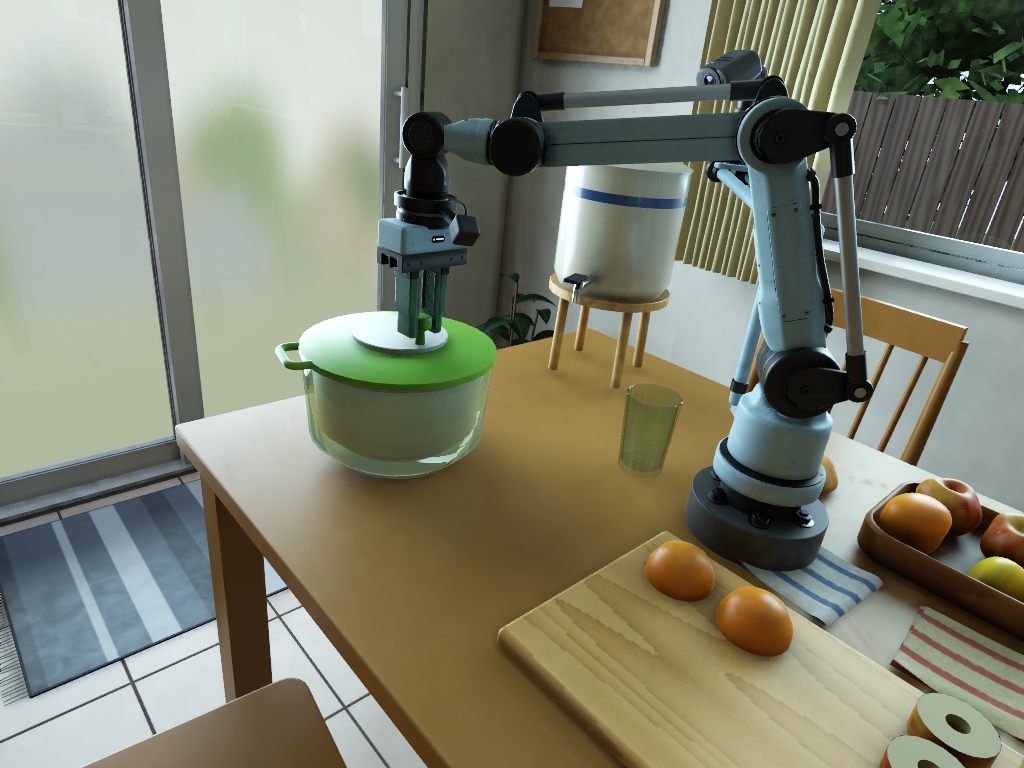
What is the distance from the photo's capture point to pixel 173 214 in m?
1.789

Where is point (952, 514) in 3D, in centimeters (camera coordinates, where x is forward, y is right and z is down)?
(78.3, 52.5, 15.5)

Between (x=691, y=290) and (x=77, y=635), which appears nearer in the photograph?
(x=77, y=635)

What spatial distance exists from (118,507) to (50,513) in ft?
0.555

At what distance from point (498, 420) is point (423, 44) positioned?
62.22 inches

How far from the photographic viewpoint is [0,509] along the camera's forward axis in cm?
180.7

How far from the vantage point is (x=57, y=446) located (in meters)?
1.899

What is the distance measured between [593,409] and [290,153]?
58.06 inches

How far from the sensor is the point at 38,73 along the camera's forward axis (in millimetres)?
1565

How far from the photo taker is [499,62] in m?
2.269

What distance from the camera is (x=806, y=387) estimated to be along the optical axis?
671 millimetres

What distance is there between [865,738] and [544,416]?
0.597 meters

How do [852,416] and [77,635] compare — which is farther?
[852,416]

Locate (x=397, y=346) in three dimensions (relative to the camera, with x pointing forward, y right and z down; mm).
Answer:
(787, -137, -45)

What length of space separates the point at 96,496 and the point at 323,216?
1.095 m

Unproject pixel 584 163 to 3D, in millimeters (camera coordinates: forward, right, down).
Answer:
(691, 76, -232)

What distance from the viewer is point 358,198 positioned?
7.360 feet

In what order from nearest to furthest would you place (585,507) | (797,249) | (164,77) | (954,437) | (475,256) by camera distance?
1. (797,249)
2. (585,507)
3. (954,437)
4. (164,77)
5. (475,256)

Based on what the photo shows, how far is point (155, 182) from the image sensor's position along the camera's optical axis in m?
1.732

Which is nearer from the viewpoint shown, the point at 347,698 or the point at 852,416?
the point at 347,698

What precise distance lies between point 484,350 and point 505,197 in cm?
181.1

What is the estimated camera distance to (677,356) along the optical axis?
208.9 cm

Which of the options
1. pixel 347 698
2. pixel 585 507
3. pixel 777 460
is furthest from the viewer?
pixel 347 698
